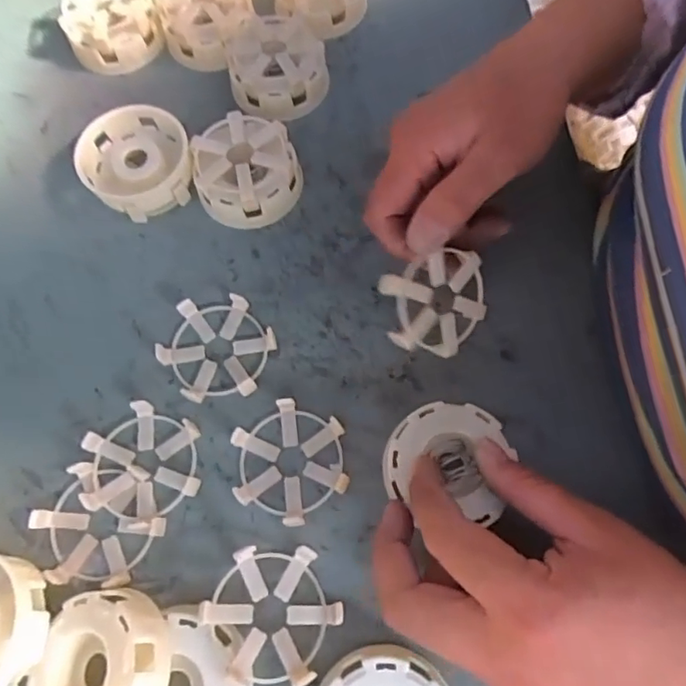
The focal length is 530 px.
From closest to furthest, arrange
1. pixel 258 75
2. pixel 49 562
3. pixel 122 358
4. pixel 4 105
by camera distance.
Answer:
pixel 49 562
pixel 122 358
pixel 258 75
pixel 4 105

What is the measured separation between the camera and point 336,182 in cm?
34.1

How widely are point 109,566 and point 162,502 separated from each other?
40mm

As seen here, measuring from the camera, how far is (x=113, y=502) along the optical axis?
0.282 metres

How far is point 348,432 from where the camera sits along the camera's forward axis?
29.3 cm

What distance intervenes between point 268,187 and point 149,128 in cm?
9.9

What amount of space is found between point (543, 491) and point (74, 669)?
0.736 ft

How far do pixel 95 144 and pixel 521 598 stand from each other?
346 millimetres

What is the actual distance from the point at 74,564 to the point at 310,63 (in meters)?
0.331

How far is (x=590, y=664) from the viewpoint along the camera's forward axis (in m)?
0.189

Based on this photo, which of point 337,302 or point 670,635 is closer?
point 670,635

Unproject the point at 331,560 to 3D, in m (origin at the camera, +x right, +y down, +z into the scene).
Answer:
(-0.006, 0.111, 0.271)

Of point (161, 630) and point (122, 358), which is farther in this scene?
point (122, 358)

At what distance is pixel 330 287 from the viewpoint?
32.2 centimetres

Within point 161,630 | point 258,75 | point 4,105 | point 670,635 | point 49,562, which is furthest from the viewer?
point 4,105

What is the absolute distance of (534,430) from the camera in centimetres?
29.2

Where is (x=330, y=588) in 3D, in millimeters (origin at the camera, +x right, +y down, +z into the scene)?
(-6, 123, 267)

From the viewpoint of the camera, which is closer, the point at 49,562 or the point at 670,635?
the point at 670,635

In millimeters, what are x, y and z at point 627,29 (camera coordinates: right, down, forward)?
(147, -162, 274)

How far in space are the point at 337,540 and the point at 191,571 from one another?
0.249 ft

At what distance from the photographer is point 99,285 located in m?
0.327

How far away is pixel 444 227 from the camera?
10.34 inches

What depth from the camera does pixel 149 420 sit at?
0.297 meters
